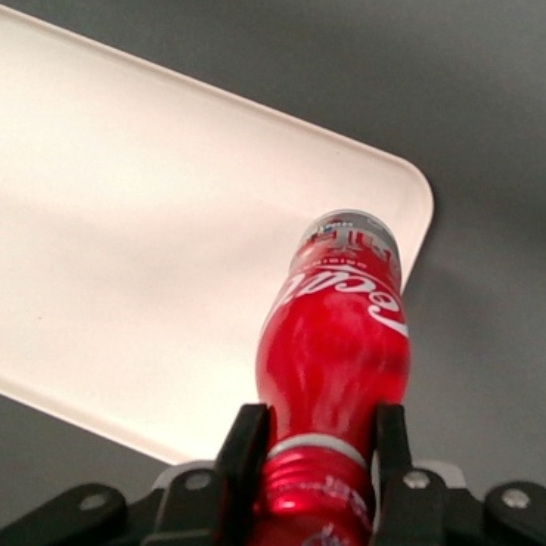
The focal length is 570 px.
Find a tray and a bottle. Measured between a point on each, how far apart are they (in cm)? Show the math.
Tray: at (95, 214), depth ≈ 41.4 cm
Bottle: at (334, 357), depth ≈ 15.4 cm
Gap across the image ≈ 18.8 cm
Depth gap = 41.4 - 15.4 = 26.0 cm
Straight-line distance = sqrt(gap across the image^2 + depth gap^2) = sqrt(18.8^2 + 26.0^2) = 32.1 cm
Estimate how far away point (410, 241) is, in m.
0.406
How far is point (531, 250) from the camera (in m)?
0.405
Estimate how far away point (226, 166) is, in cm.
40.9
